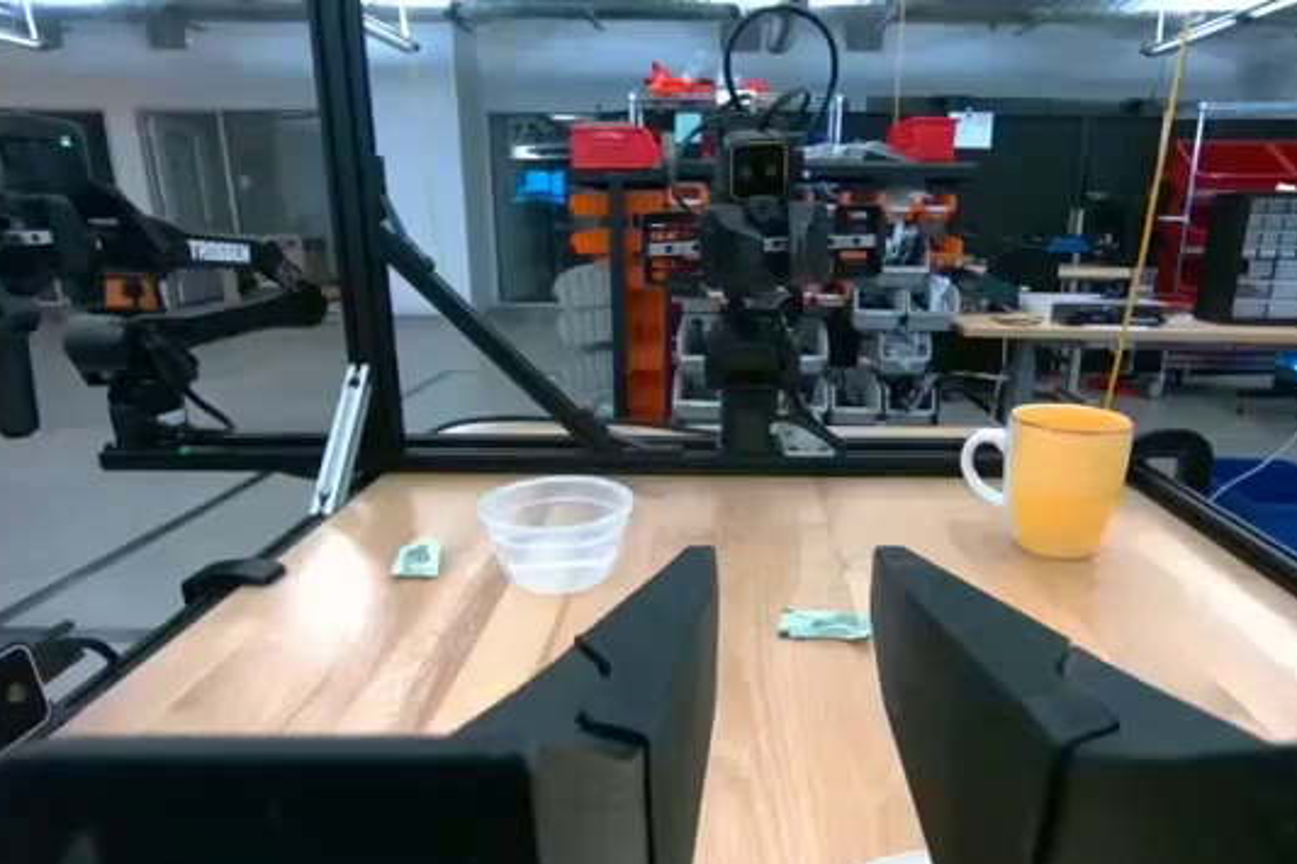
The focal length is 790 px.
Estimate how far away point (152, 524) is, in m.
2.717
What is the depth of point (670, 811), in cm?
6.9
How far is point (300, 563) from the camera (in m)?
0.560
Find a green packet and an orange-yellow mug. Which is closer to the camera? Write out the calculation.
Green packet: pixel (804, 621), depth ≈ 48.5 cm
Orange-yellow mug: pixel (1064, 441), depth ≈ 54.0 cm
Comparison: 48.5 < 54.0
Closer: green packet
